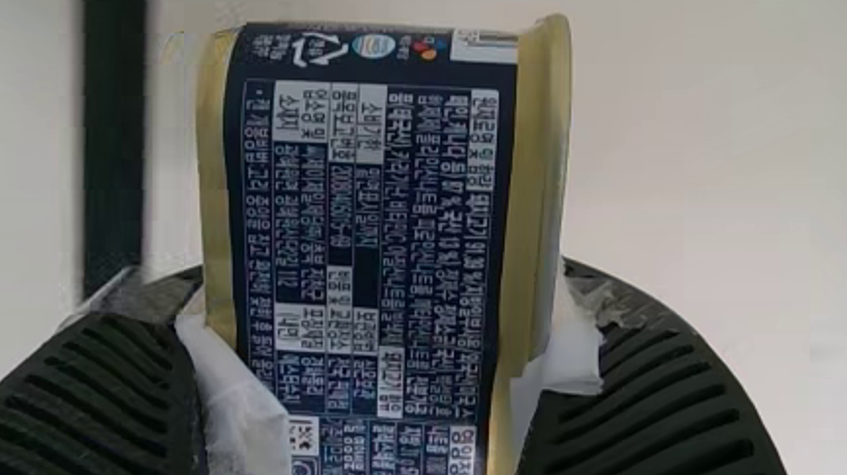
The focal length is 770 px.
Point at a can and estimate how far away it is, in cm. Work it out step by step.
Location: (384, 161)
Edges: (206, 302), (550, 302)
Span in pixels = 550 - 206 = 344 px
Actual span ≈ 4.5 cm
Distance from the camera = focal length × actual span / span in pixels = 770 × 4.5 / 344 = 10.1 cm
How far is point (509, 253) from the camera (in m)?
0.10
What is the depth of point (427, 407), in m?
0.10
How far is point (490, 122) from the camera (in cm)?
9.3
